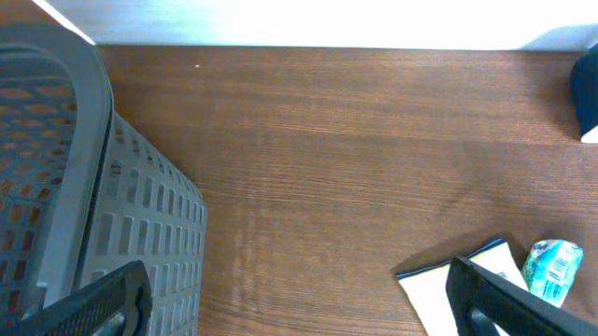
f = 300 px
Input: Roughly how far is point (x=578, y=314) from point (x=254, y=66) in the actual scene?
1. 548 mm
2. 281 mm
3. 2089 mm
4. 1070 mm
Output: 1
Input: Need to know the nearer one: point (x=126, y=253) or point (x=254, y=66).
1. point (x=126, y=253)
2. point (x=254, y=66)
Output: 1
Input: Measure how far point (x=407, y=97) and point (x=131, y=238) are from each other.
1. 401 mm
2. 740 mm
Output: 1
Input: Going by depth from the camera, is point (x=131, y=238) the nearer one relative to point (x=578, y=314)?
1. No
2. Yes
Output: 2
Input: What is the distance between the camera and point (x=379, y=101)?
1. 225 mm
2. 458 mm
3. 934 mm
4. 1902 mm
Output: 2
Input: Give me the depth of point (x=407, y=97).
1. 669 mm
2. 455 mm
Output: 2
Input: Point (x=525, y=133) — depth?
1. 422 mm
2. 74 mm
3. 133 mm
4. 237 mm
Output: 1
